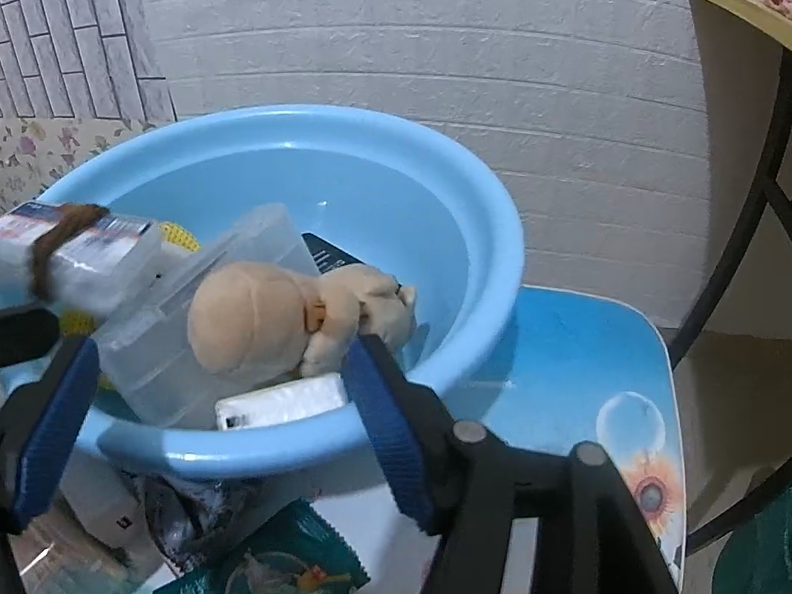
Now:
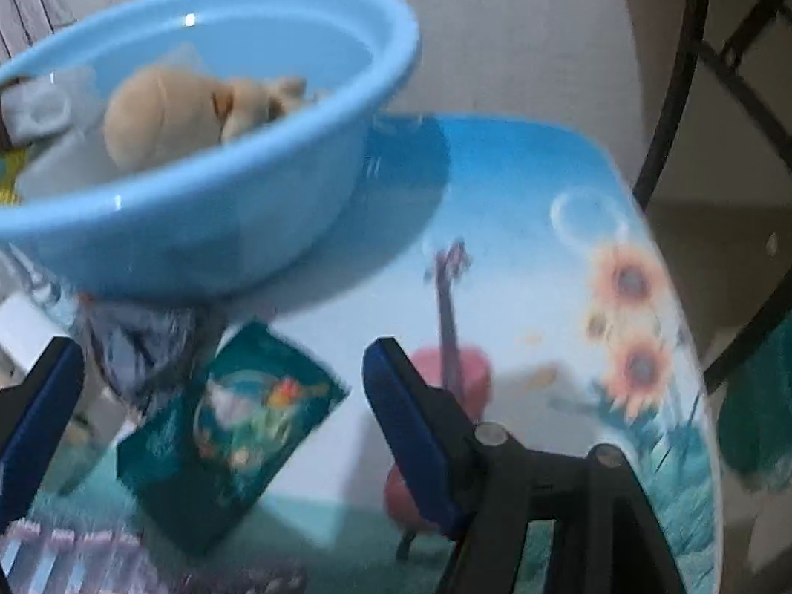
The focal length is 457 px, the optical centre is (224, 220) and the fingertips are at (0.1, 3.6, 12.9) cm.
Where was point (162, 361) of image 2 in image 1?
[209, 534]
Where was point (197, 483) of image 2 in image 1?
out of view
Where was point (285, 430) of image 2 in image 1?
out of view
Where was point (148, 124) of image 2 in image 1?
[235, 344]
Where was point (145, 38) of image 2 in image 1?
[232, 155]
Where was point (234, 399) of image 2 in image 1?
[266, 575]
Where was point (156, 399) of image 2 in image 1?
[195, 559]
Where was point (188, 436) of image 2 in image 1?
out of view
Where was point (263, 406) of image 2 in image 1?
[291, 586]
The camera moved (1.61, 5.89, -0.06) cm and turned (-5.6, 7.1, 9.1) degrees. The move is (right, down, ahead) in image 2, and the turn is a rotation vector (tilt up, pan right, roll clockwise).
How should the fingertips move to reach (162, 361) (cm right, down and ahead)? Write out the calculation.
In image 1: (209, 534)
Lens distortion: too large to triangulate
Depth by eye ~ 16.3 cm
Right of the camera ~ -2.3 cm
Down from the camera ~ 5.3 cm
From the fingertips = (right, down, depth) - fingertips = (-2.3, 5.3, 16.3) - (0.1, 3.6, 12.9) = (-2.4, 1.7, 3.4) cm
Would the fingertips close on that exact spot? no
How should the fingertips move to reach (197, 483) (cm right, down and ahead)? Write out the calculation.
In image 1: out of view, so can't triangulate
Depth by eye ~ 13.6 cm
Right of the camera ~ -0.9 cm
Down from the camera ~ 8.9 cm
From the fingertips = (right, down, depth) - fingertips = (-0.9, 8.9, 13.6) - (0.1, 3.6, 12.9) = (-1.0, 5.3, 0.7) cm
Would the fingertips close on that exact spot? no
